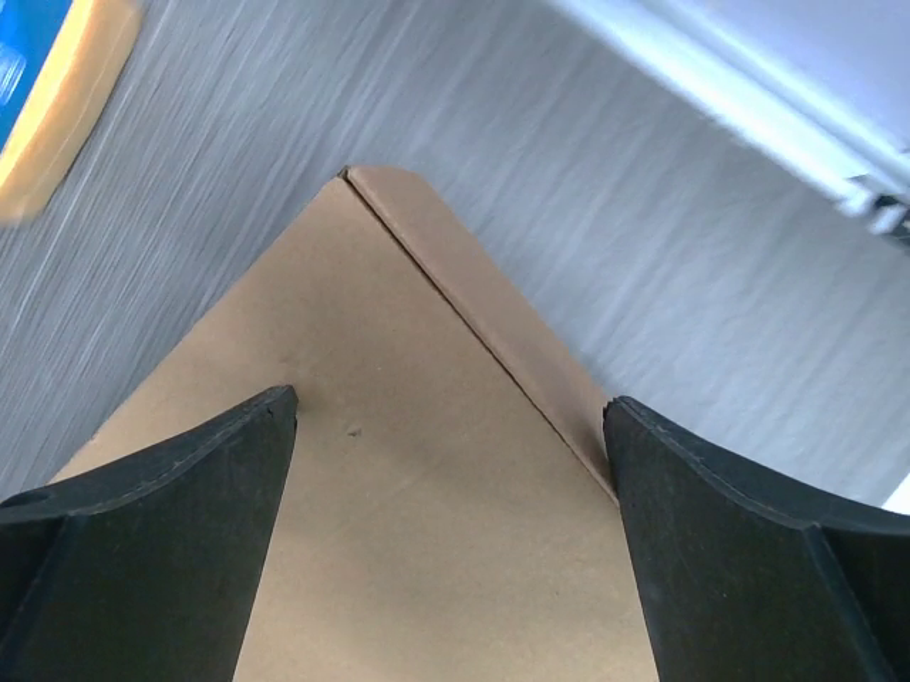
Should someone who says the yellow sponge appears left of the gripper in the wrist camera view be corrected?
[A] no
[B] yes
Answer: [A]
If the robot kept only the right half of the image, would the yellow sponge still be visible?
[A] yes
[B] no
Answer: [B]
